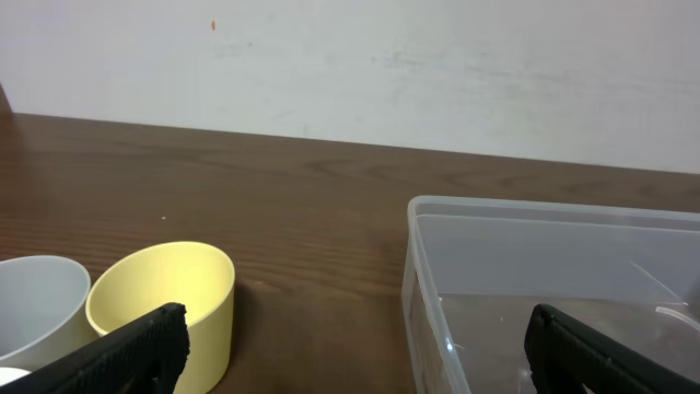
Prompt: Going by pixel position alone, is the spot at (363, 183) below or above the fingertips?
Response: Above.

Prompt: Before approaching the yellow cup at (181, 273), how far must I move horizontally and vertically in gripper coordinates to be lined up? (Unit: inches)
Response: Left by 4.6 in, then down by 3.1 in.

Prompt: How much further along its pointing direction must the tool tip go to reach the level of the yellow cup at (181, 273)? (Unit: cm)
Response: Around 12.1 cm.

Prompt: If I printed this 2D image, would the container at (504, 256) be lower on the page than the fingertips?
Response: No.

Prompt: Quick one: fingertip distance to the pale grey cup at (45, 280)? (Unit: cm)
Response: Around 22.5 cm.

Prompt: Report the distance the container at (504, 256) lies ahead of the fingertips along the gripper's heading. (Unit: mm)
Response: Around 186 mm.

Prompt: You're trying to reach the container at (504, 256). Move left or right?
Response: Right.

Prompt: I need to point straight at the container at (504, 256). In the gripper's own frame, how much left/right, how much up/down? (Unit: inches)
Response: Right by 5.2 in, then down by 4.4 in.

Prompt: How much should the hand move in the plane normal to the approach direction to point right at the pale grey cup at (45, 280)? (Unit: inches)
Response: Left by 7.5 in, then down by 2.7 in.

